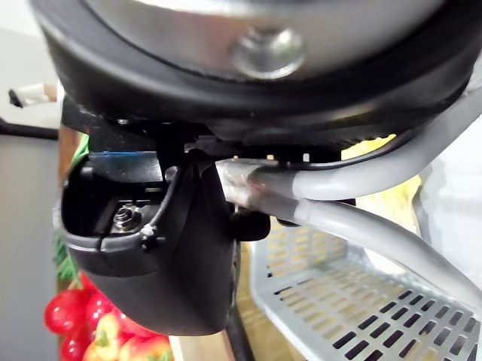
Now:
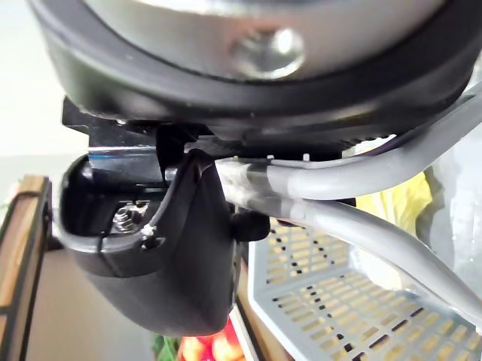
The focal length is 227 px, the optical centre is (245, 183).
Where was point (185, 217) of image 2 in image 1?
on the gripper
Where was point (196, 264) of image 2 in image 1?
on the gripper
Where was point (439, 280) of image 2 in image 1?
moved
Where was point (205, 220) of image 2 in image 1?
on the gripper
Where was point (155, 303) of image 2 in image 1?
on the gripper
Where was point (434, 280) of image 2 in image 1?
moved
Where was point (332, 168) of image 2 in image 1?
moved
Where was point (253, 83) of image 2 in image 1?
moved
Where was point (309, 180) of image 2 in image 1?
moved
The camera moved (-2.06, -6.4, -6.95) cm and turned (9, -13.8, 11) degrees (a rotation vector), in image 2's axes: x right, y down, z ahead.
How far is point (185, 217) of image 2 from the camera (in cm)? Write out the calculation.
Same point in image 1: it moves with the camera, so can't triangulate
Depth ≈ 6.1 cm
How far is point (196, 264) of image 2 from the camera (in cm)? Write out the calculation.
Same point in image 1: it moves with the camera, so can't triangulate
Depth ≈ 6.6 cm
